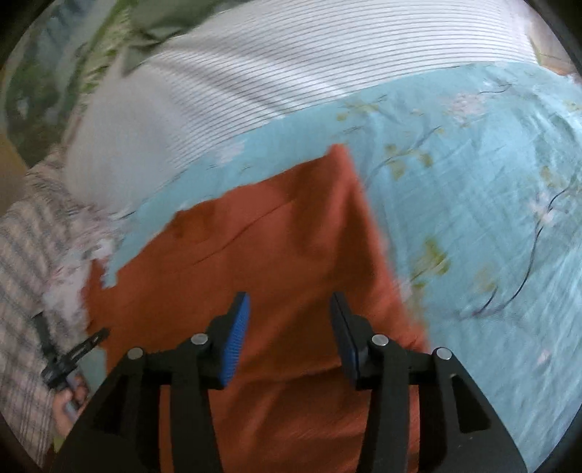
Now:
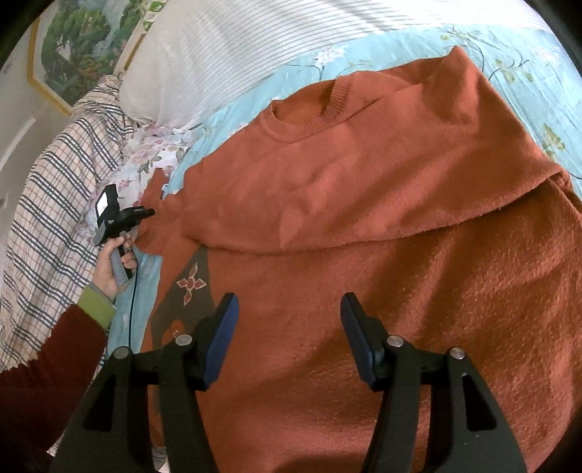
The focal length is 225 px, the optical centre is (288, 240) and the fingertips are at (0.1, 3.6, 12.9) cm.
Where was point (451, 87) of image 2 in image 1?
[314, 211]
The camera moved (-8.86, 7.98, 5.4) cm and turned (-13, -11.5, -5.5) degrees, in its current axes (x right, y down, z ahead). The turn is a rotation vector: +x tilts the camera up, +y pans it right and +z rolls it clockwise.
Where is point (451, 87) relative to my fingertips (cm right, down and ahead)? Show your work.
Match in image 1: (314, 211)
Lens distortion: too large to triangulate
Estimated depth: about 13.4 cm
Right of the camera: about 15.8 cm
Down from the camera: about -14.8 cm
Offset = (right, down, depth) - fingertips = (15.8, -14.8, 13.4) - (0.1, 3.6, 12.9) = (15.7, -18.4, 0.5) cm
Between the fingers? no
